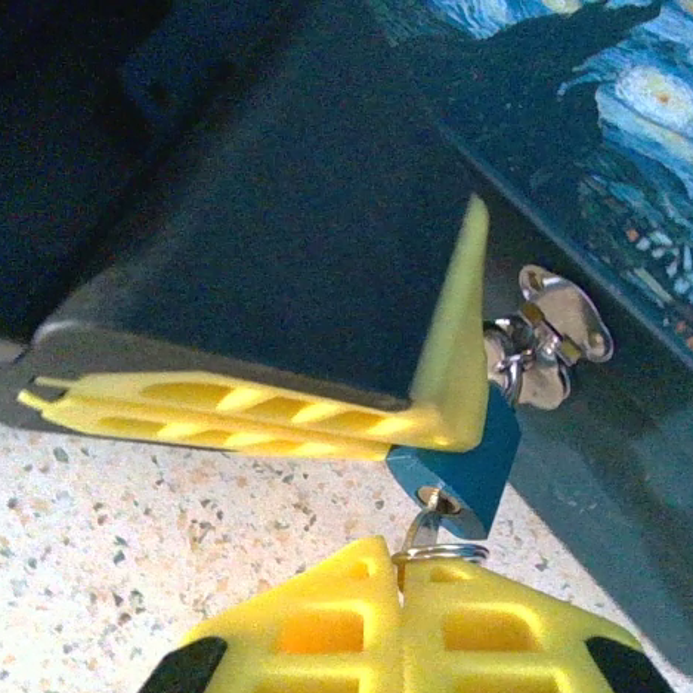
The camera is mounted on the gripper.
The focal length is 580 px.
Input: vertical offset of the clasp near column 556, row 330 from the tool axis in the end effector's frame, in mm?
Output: 29 millimeters up
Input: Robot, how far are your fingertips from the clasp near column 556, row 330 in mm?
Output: 52 millimeters
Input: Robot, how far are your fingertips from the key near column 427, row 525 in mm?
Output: 9 millimeters
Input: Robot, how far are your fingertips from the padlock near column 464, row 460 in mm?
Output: 21 millimeters
